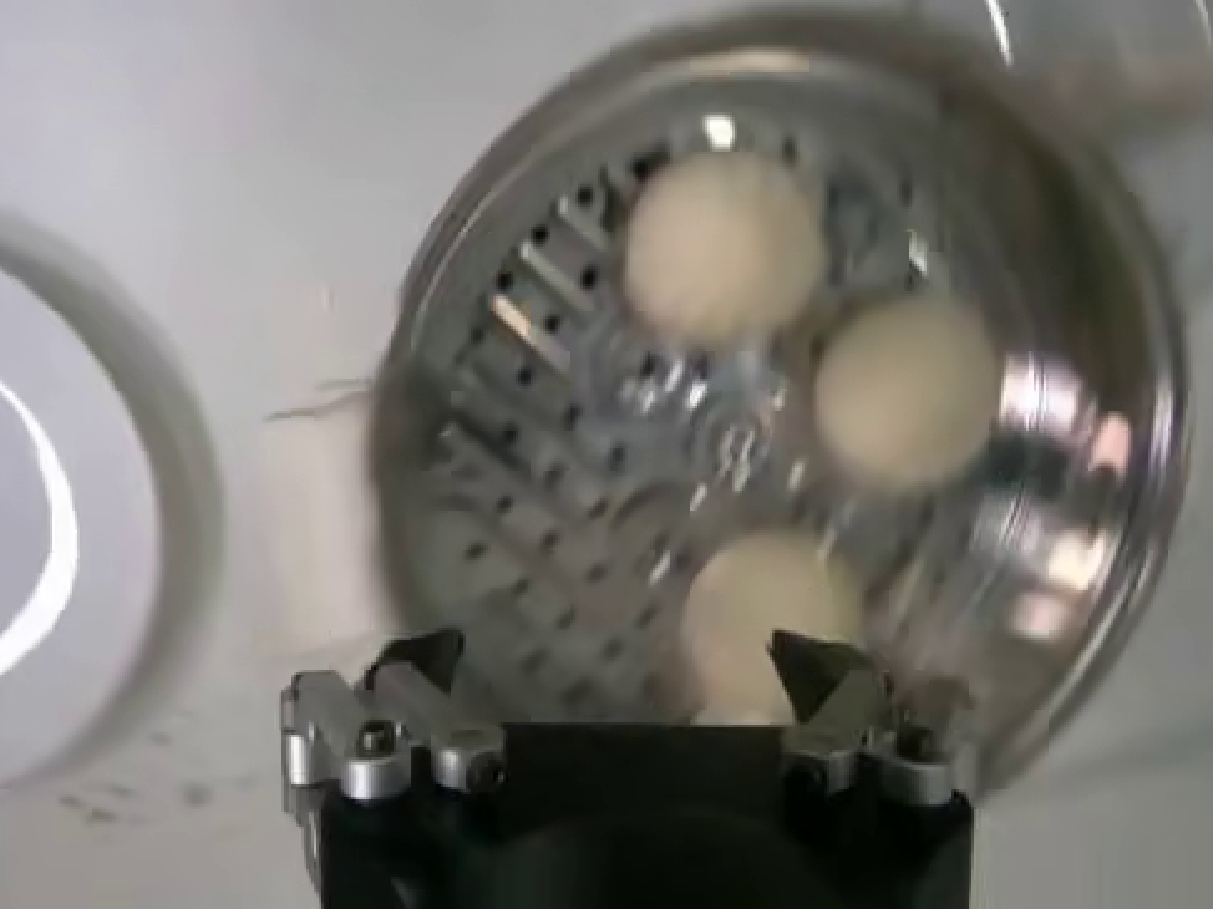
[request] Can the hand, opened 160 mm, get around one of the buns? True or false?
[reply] True.
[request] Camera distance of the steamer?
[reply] 337 mm.
